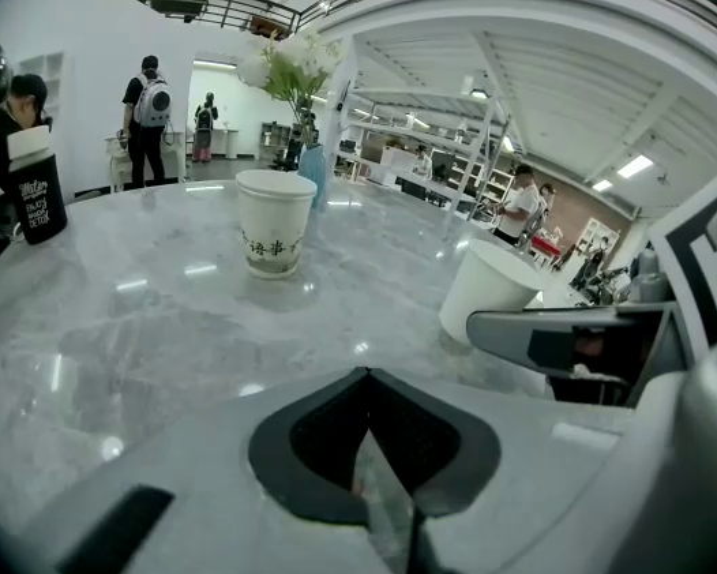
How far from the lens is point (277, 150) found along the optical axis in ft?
13.316

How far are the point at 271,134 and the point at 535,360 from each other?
5.597 m

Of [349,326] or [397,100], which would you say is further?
[397,100]

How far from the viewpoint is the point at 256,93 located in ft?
10.356

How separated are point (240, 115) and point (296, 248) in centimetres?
548.3

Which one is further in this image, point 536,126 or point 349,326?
point 536,126

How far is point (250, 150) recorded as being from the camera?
3.938m

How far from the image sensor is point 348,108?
2195 mm

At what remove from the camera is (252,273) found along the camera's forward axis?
0.198 meters

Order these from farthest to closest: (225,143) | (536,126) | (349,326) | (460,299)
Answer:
(225,143) > (536,126) > (349,326) > (460,299)

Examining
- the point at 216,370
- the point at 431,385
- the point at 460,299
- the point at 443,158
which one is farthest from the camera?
the point at 443,158

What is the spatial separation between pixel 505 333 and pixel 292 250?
0.599 feet

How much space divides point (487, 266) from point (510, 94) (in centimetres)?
425.4

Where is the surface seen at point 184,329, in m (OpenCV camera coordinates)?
(-0.132, 0.035, 0.132)

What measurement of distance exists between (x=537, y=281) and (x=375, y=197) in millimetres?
564

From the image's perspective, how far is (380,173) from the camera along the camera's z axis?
3.058 m

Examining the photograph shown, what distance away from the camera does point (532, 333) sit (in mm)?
90

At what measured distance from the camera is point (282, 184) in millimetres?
155

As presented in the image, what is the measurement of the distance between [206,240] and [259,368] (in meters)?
0.190

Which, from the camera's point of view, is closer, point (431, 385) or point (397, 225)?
point (431, 385)

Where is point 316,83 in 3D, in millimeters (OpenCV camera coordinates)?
(-68, -305, 225)

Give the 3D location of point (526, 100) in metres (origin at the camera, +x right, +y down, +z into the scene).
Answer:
(2.684, -2.937, 1.891)

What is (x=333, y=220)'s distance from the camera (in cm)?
36.6
